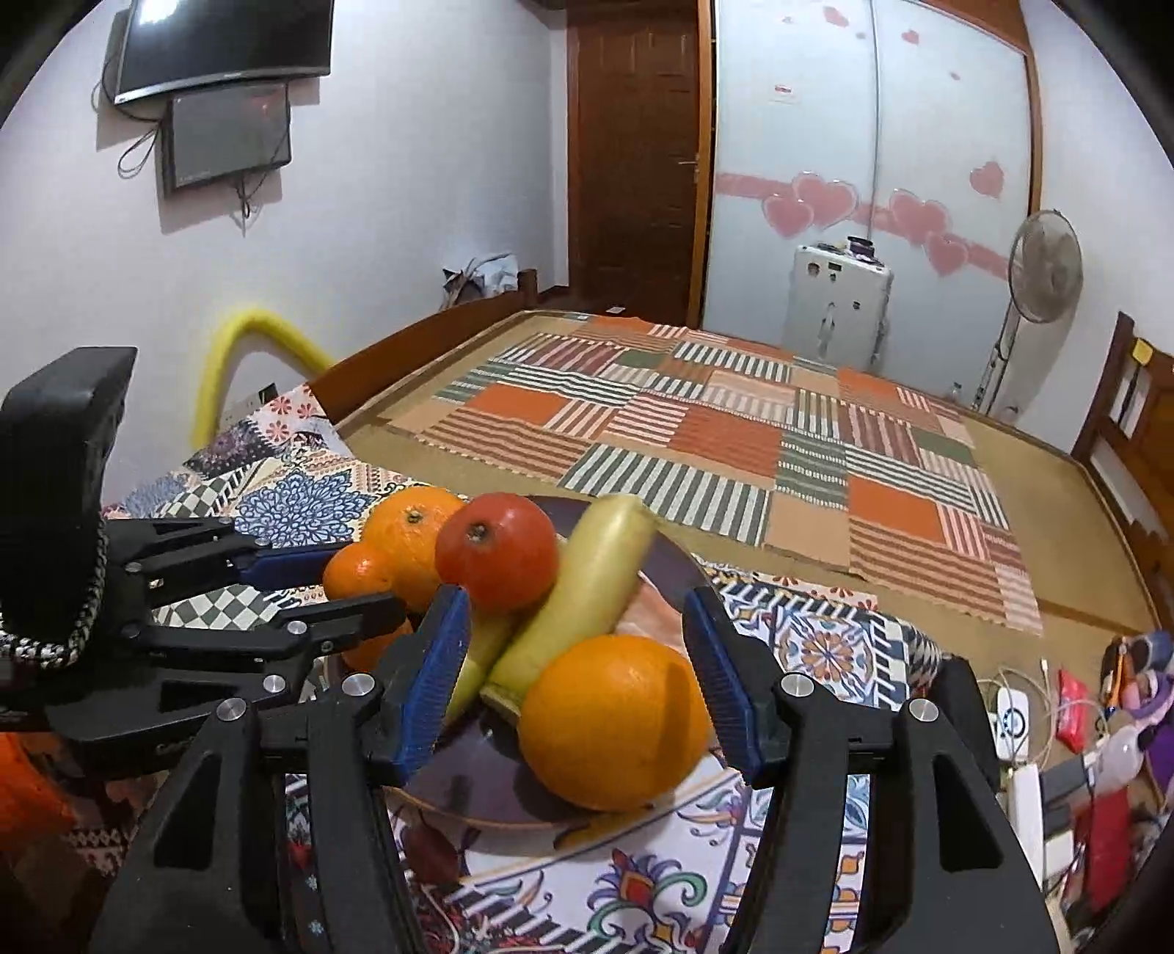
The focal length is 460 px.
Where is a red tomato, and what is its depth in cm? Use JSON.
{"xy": [499, 544], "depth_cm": 16.1}
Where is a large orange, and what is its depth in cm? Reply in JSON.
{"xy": [613, 726], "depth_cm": 11.5}
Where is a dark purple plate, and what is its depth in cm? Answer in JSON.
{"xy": [478, 780], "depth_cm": 15.1}
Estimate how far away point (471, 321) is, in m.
1.091
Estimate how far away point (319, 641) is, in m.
0.128
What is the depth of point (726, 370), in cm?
96.6
